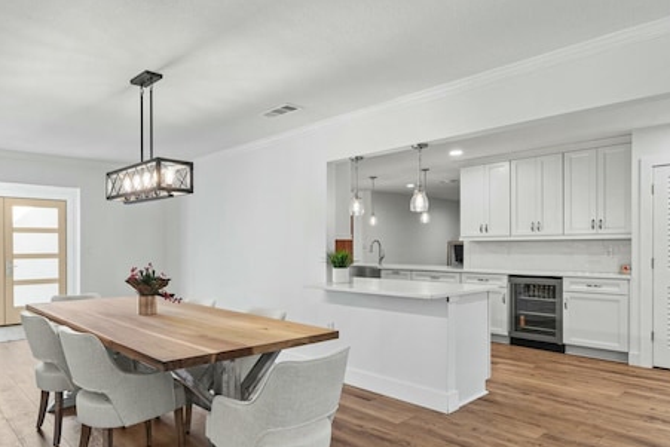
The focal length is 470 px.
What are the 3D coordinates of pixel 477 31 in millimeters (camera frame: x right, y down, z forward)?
(775, -1059, 2811)

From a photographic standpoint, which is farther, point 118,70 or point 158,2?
point 118,70

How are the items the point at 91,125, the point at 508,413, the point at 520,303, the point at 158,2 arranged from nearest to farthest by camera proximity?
1. the point at 158,2
2. the point at 508,413
3. the point at 91,125
4. the point at 520,303

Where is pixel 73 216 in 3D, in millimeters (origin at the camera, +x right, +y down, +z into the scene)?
(-3706, -106, 6268)

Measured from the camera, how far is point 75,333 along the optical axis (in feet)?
7.04

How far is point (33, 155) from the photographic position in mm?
5561

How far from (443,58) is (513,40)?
41 cm

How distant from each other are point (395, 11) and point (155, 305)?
2.38 metres

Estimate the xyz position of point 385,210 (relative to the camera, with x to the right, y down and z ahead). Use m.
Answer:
(1.01, -0.26, 10.11)

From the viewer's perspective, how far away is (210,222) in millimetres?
6041

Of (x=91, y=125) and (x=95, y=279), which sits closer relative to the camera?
(x=91, y=125)

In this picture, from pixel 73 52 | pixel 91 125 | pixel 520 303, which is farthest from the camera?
pixel 520 303

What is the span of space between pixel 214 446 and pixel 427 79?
2782mm

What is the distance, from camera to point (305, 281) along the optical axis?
4.71 m

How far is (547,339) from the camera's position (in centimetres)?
576

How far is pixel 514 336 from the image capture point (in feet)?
19.7

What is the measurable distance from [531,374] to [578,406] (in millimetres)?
863

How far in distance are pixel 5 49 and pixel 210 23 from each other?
51.7 inches

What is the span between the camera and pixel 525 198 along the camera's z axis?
20.6ft

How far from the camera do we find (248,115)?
424cm

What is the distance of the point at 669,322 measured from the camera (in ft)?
16.2

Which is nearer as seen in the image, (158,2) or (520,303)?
(158,2)

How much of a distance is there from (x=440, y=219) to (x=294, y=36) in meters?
8.92
